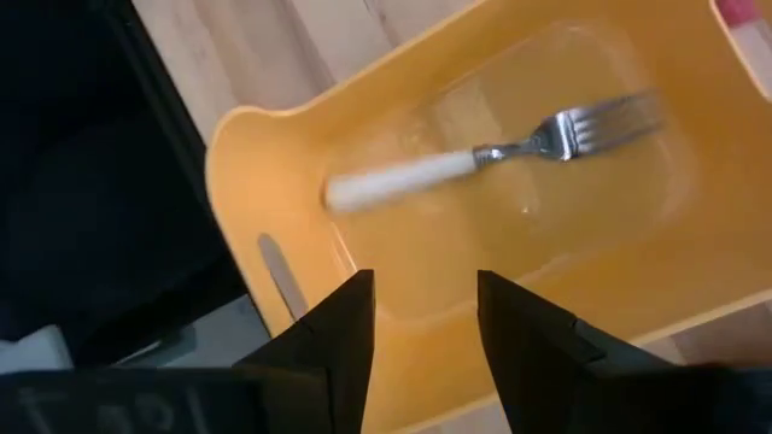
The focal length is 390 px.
### How far must you still advance to be level with the white-handled fork at pixel (449,168)?
10.5 cm.

### how much to nudge the hand left or right for the white-handled fork at pixel (449,168)
Right: 1.9 cm.

### Is the white-handled fork at pixel (449,168) higher or lower than the gripper's aim point in the wrist camera, and by what distance?
Up: 0.8 cm.

